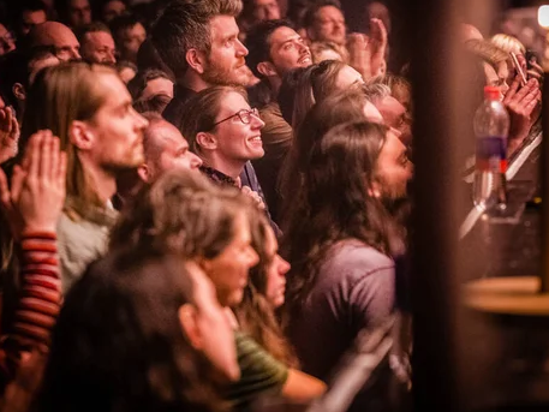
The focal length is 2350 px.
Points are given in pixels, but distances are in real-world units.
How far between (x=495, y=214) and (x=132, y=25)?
123cm

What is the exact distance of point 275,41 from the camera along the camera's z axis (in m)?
5.75

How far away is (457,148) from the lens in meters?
3.28

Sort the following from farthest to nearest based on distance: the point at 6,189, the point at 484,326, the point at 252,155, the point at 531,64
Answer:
1. the point at 531,64
2. the point at 252,155
3. the point at 6,189
4. the point at 484,326

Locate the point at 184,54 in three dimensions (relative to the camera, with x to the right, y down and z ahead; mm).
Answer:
(-203, -341, 5301)

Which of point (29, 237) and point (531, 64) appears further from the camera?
point (531, 64)

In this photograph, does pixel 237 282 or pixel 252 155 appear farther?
pixel 252 155

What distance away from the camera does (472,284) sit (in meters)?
3.25

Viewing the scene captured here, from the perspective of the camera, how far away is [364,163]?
5.57m

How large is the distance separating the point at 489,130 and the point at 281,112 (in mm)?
510

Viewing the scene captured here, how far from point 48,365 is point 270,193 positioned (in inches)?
52.0

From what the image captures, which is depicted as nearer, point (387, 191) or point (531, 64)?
point (387, 191)

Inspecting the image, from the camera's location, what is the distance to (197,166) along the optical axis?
16.5 feet

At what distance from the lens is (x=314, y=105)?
18.9 ft

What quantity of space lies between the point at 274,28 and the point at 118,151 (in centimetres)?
116

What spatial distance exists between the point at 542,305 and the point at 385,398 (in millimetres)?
1943

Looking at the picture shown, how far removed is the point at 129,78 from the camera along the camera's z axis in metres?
4.82

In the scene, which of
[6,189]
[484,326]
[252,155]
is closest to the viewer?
[484,326]

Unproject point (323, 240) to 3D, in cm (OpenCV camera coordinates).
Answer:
(11, 8, 546)

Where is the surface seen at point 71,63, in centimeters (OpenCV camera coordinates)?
(-40, -28, 467)

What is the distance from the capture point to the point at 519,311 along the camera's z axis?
2.97 metres

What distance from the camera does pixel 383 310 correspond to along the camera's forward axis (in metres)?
5.38

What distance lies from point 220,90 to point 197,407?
4.50 feet
